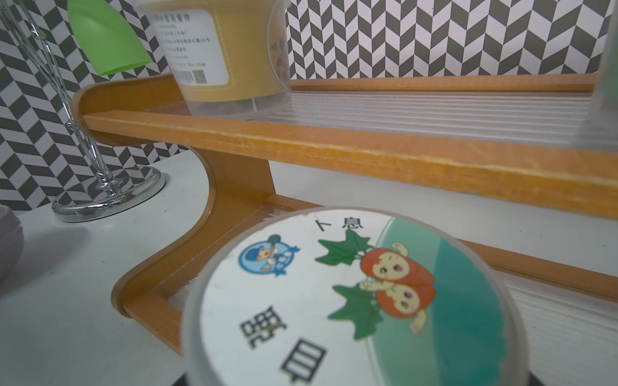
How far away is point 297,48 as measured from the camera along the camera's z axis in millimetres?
480

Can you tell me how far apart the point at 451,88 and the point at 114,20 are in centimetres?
49.5

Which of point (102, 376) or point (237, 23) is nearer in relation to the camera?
point (237, 23)

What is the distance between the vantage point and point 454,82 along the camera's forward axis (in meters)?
0.162

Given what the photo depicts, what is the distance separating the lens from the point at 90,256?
0.320 meters

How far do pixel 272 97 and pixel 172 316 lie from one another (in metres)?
0.174

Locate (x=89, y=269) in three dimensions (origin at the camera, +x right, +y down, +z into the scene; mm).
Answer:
(-241, 79, 299)

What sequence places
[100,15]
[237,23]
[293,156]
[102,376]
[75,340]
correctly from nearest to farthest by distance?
[293,156] → [237,23] → [102,376] → [75,340] → [100,15]

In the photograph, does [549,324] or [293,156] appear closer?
[293,156]

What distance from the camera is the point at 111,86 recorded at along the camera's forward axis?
191mm

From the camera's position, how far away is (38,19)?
45.7cm

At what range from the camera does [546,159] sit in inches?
2.18

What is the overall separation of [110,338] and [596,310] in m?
0.372

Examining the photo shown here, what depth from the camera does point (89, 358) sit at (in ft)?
0.687

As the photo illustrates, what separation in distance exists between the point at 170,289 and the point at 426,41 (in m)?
0.442

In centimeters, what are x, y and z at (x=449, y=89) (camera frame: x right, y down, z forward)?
(9.8, -6.7, 16.2)

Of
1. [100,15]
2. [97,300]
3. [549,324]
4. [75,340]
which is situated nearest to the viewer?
[549,324]

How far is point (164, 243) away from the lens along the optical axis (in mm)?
321

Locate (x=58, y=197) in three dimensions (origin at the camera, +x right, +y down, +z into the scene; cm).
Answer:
(-39.4, 0.5, 43.4)

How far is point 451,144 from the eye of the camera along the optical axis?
0.069 meters

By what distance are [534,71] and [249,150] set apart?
402 mm

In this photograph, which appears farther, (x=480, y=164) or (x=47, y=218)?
(x=47, y=218)
